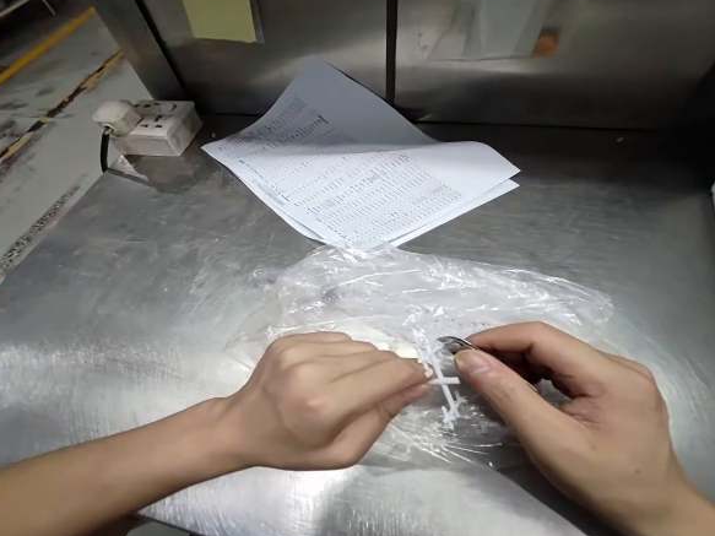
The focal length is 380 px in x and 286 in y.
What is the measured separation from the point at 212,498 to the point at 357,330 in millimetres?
180

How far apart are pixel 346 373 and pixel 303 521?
14.5cm

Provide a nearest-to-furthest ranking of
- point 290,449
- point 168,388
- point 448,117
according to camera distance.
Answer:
point 290,449 → point 168,388 → point 448,117

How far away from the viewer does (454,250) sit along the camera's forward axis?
356 mm

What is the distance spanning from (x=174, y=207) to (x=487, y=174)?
13.03 inches

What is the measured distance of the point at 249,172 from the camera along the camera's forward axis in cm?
41.6

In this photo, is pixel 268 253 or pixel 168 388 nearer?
pixel 168 388

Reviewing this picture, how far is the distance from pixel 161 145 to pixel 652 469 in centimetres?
54.2

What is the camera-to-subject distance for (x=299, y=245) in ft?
1.193

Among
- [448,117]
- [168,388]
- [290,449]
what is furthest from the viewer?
[448,117]

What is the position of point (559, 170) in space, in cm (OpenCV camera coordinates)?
(19.7, -12.8, 41.3)

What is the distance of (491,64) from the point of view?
0.386 m

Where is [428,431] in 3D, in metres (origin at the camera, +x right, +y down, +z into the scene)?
(0.046, 0.148, 0.262)

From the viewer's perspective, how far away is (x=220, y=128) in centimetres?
47.7

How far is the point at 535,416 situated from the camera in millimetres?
188

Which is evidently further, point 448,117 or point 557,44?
point 448,117

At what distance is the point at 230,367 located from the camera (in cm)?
29.1

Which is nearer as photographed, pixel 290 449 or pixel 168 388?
pixel 290 449

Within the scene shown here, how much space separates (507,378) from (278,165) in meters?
0.350

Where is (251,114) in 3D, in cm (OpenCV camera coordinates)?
(-13.8, -26.0, 48.5)

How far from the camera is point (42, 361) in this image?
29.7 centimetres

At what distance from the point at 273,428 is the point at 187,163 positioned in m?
0.412

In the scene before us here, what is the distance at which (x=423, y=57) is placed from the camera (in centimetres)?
38.3
